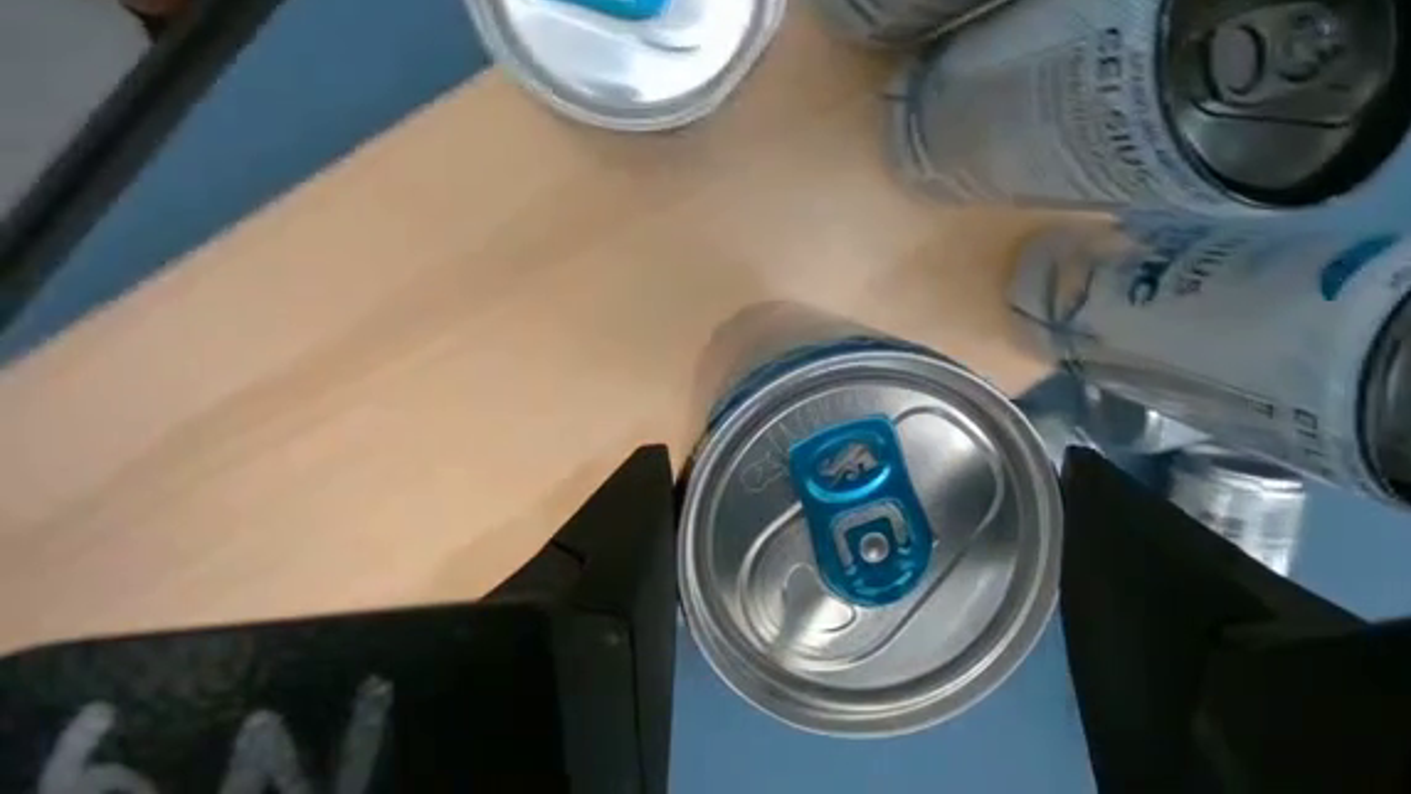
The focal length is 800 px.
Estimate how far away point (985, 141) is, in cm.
19.7
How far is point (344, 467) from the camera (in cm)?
25.9
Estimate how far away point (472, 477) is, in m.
0.269
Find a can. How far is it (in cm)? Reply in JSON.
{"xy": [874, 509], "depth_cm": 10.2}
